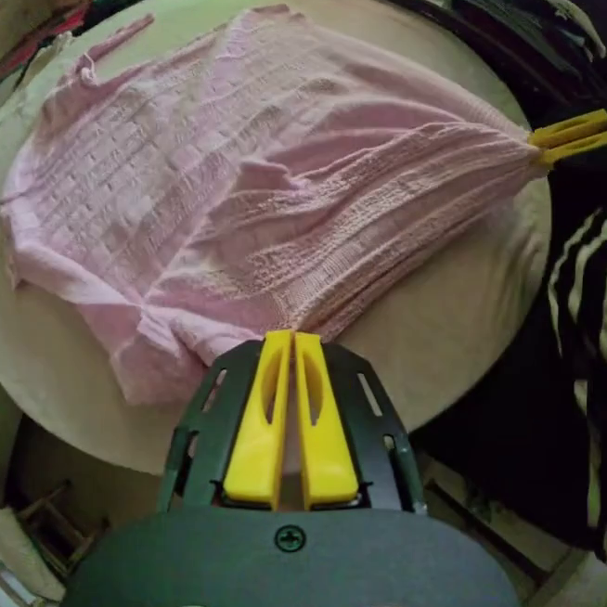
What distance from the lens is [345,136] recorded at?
0.238 metres

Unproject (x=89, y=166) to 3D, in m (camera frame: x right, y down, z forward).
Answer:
(-0.244, -0.170, 0.220)

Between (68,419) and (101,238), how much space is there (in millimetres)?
188

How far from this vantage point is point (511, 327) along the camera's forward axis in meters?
0.254

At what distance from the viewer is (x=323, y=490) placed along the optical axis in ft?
0.185

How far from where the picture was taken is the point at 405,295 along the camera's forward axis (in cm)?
24.0

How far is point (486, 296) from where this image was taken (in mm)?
252

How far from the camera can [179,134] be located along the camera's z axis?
236 mm

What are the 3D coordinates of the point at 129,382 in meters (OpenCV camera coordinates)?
(-0.145, 0.062, 0.180)

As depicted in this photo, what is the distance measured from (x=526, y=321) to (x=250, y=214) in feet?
1.105

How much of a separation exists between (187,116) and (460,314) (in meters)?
0.369

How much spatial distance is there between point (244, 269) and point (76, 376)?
20.1 cm

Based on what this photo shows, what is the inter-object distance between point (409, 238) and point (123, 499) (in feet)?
4.714

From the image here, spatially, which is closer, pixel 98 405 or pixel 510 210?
pixel 98 405

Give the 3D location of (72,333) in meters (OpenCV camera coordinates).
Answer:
(-0.229, 0.022, 0.196)

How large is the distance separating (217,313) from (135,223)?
0.411ft

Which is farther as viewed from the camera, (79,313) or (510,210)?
(510,210)

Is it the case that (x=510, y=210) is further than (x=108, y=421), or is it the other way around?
(x=510, y=210)

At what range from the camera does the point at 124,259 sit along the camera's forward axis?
0.209 metres

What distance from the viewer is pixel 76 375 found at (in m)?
0.190

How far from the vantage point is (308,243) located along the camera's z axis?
0.750 ft
